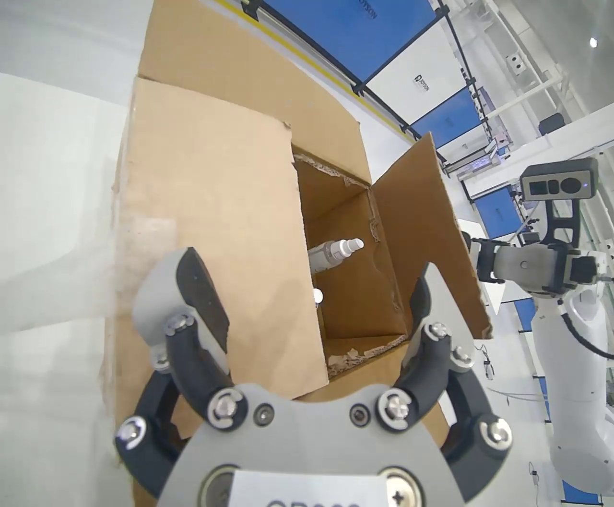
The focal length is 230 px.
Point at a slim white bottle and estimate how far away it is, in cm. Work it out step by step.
Position in the image: (329, 254)
Edges: (331, 240), (339, 263)
Span in pixels = sqrt((339 - 331)**2 + (263 - 240)**2) = 24 px
Physical span ~ 3.5 cm
Distance from the camera = focal length * physical span / span in pixels = 230 * 3.5 / 24 = 33.5 cm
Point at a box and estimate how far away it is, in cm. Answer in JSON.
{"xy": [254, 171], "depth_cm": 19.3}
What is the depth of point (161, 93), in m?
0.155
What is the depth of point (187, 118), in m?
0.165
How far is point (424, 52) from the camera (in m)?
2.304
